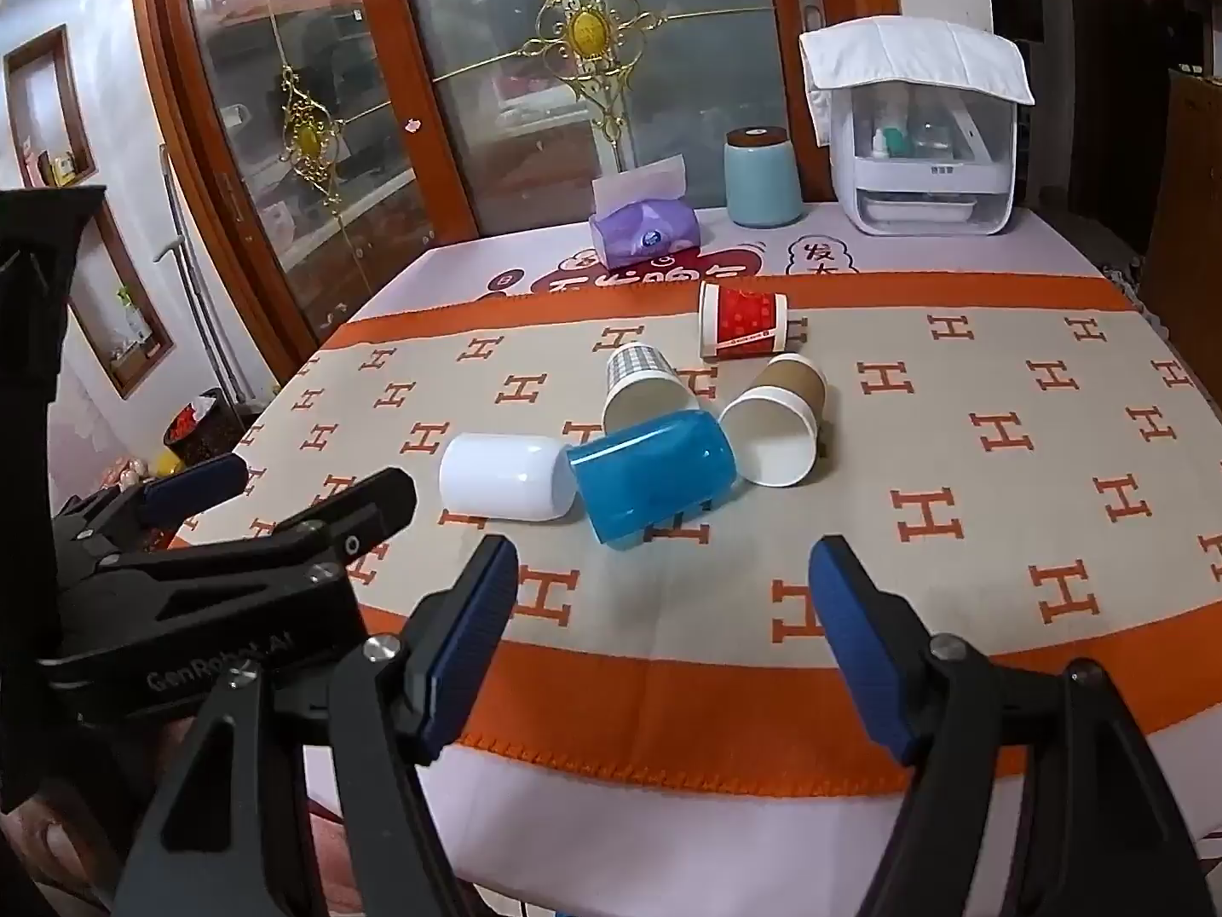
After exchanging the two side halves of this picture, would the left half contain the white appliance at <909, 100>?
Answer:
Yes.
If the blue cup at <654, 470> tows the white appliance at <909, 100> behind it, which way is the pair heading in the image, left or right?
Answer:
Left.
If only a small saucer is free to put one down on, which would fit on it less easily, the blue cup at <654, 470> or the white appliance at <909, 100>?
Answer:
The white appliance.
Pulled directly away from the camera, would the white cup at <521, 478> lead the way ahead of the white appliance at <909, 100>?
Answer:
No.
